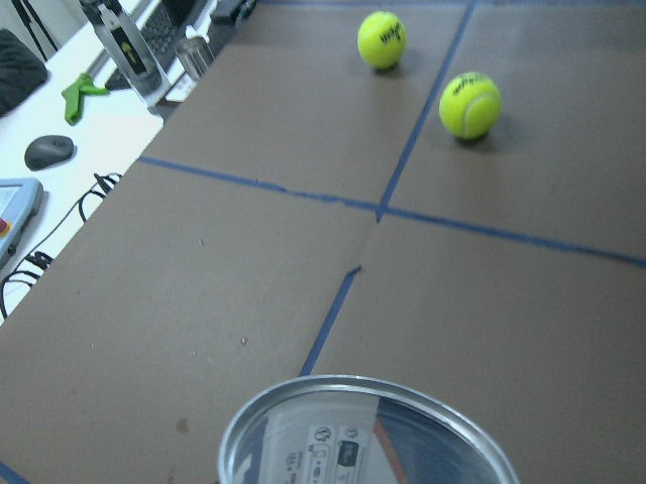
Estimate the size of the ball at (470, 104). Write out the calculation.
Real span ≈ 6.9 cm
Edge pixels: (445, 88), (495, 121)
Span in pixels = √((495 - 445)² + (121 - 88)²) = 60 px
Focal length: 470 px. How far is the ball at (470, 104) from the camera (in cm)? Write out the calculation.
Distance = focal length · real span / span in pixels = 470 · 6.9 / 60 = 54.0 cm
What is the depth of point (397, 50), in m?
0.651
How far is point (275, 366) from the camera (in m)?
0.456
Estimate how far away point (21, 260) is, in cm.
75.2
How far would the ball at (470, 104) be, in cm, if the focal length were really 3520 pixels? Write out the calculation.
Distance = focal length · real span / span in pixels = 3520 · 6.9 / 60 = 404.8 cm
